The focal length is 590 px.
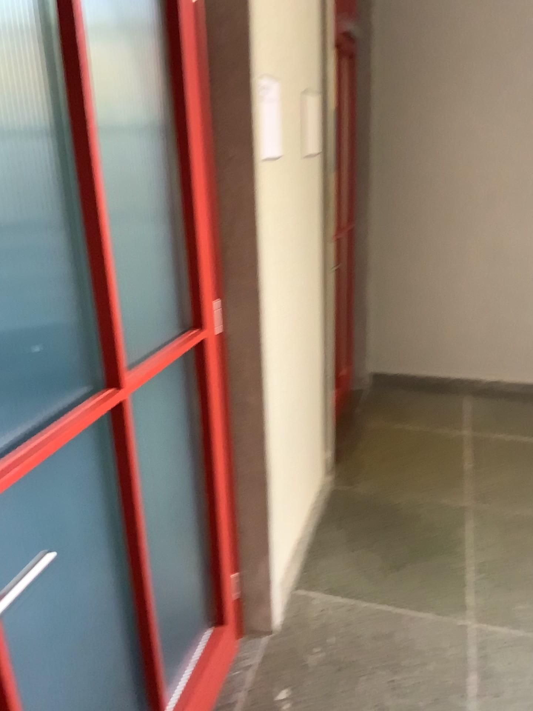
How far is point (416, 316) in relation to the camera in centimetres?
387

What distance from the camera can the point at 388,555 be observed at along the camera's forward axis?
2.33 m

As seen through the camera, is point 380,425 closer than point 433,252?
Yes

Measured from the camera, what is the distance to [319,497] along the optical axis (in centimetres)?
272

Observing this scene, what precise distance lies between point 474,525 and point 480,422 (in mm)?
1066

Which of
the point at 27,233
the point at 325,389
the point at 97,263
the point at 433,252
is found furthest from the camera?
the point at 433,252

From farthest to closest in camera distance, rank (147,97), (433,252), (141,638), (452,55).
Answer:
(433,252) → (452,55) → (147,97) → (141,638)

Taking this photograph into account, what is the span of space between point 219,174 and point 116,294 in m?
0.41

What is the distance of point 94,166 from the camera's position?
97 centimetres

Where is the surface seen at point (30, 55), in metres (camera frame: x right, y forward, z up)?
(-0.35, 0.88, 0.44)

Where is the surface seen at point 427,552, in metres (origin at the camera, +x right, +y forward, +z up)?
(0.63, 2.34, -0.79)

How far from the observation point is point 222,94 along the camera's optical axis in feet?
4.77

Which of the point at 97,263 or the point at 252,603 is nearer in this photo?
the point at 97,263

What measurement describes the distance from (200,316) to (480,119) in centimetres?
266

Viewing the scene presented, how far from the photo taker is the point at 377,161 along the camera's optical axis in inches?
143

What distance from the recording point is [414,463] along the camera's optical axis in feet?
9.86

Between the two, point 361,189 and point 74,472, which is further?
point 361,189

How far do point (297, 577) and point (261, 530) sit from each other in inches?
20.1

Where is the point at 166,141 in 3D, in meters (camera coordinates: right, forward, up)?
(-0.22, 1.30, 0.47)

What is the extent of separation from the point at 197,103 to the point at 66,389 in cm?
81

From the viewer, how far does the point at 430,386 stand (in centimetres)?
392

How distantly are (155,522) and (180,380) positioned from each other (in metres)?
0.42

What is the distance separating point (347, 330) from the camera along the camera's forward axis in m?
3.62
